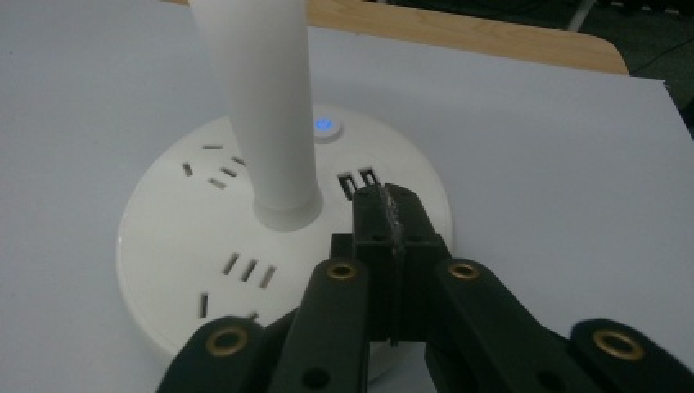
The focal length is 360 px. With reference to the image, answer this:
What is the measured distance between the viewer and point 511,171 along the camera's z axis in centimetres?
17.6

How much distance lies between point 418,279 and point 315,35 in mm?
219

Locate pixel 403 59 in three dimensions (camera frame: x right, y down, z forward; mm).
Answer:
(38, -90, 232)

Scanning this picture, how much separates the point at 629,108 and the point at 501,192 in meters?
0.11

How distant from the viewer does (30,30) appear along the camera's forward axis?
0.24 m

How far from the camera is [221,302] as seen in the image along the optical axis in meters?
0.10

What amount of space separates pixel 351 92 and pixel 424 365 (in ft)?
0.50

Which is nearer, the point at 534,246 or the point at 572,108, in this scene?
the point at 534,246

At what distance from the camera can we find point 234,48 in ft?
0.23

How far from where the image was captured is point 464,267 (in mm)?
73

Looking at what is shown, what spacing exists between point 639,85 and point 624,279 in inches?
5.75

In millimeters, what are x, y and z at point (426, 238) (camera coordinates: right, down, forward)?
(18, 9, 80)

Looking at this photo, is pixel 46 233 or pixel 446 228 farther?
pixel 46 233

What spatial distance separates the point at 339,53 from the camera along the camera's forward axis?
236mm

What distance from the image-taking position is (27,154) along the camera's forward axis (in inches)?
6.94

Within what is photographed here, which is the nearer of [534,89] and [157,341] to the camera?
[157,341]

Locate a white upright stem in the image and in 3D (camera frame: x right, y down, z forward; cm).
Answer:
[262, 105], at (-1.9, -2.1, 8.2)

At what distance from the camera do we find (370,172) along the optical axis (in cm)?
13.6

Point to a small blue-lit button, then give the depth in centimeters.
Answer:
(326, 126), 14.6 centimeters
